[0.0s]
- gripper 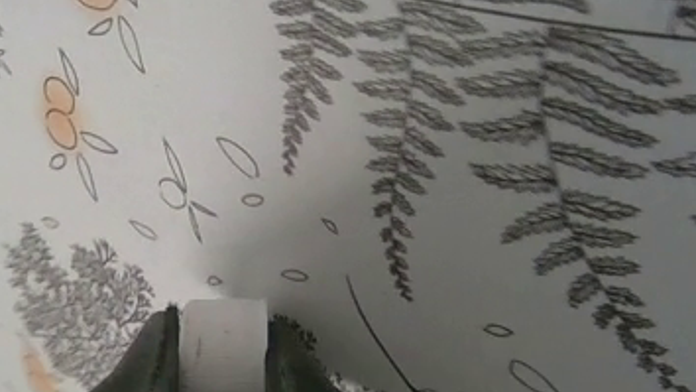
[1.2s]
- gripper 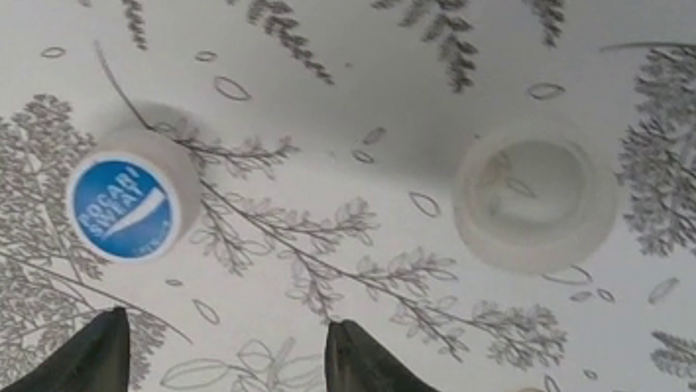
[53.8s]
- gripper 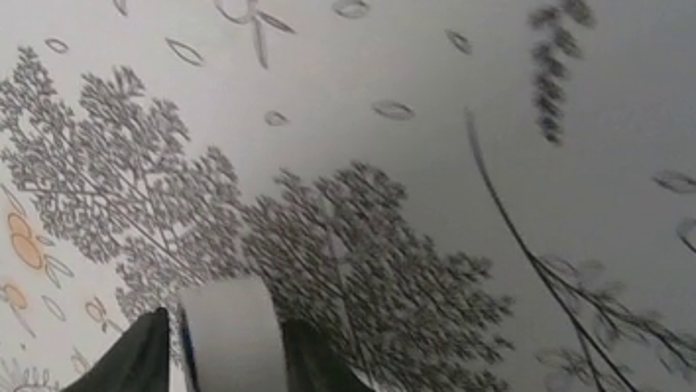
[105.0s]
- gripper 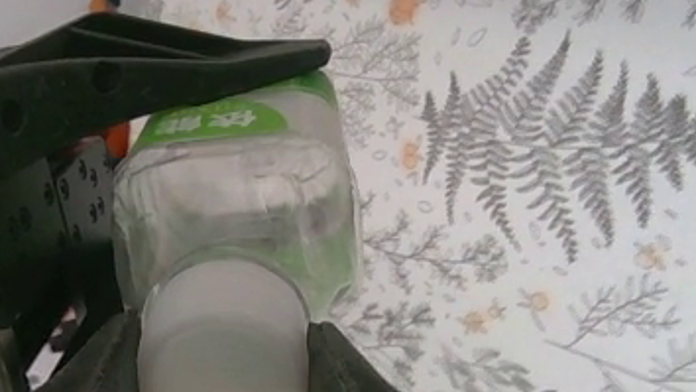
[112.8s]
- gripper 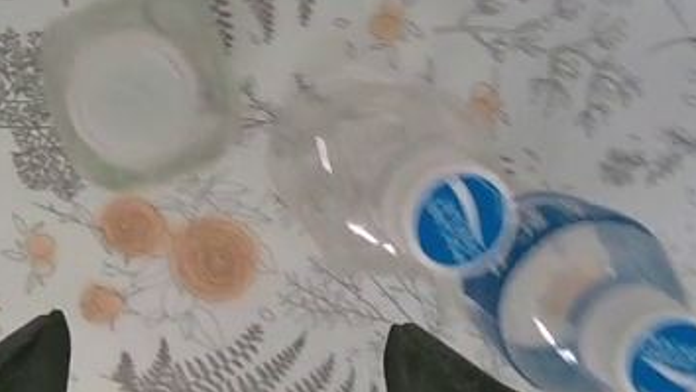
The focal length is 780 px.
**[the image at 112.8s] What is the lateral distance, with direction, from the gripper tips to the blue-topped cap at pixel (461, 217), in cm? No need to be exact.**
Roughly 6 cm right for the blue-topped cap at pixel (461, 217).

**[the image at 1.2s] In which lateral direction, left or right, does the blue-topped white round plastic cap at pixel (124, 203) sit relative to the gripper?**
Left, as far as I can tell.

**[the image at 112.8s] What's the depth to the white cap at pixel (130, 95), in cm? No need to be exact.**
Looks like 34 cm.

